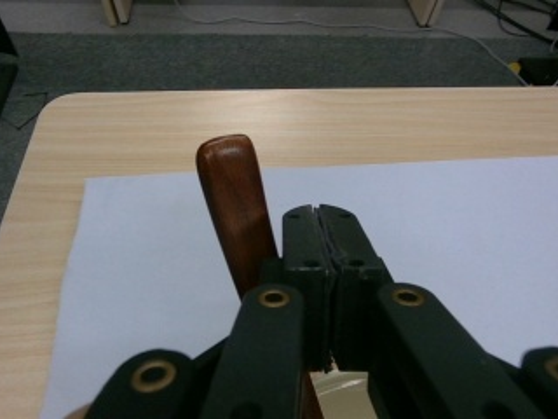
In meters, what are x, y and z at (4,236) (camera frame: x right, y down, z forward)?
(-0.164, 0.016, 0.227)

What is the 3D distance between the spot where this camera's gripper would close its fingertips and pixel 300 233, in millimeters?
19

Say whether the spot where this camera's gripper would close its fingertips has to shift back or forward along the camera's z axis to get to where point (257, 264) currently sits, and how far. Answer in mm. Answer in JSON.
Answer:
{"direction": "back", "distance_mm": 27}

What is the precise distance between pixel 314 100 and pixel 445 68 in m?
1.32

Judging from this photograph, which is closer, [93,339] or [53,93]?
[93,339]

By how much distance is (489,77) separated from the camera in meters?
1.39

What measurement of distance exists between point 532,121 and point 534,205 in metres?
0.11

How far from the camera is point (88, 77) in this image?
124.2 centimetres

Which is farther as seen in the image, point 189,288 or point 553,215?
point 553,215

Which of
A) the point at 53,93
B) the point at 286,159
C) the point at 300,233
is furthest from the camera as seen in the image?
the point at 53,93

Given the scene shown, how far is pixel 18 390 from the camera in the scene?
0.601ft

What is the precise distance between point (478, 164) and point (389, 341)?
226 millimetres

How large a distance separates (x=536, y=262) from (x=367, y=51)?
138.5cm

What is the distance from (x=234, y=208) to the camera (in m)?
0.08

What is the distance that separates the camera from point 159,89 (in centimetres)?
123.4

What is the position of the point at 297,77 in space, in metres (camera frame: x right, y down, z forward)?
(0.065, -0.460, 1.318)

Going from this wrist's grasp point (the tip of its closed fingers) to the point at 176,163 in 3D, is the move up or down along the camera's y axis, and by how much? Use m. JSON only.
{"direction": "up", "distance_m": 0.040}

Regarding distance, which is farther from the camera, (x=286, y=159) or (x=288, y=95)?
(x=288, y=95)

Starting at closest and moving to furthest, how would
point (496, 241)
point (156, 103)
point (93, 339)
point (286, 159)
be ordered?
point (93, 339)
point (496, 241)
point (286, 159)
point (156, 103)

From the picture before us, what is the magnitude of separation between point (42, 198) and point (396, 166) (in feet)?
0.75

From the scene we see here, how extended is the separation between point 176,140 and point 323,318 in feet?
0.73

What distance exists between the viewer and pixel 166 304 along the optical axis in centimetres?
19.1

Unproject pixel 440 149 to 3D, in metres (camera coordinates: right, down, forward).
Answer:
(0.123, -0.046, 0.284)

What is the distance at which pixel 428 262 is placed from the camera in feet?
0.69

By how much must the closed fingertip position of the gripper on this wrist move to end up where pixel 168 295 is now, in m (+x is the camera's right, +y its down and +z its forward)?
(-0.068, 0.036, 0.080)

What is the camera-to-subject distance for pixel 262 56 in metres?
1.37

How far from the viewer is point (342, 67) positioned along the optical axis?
1.37 metres
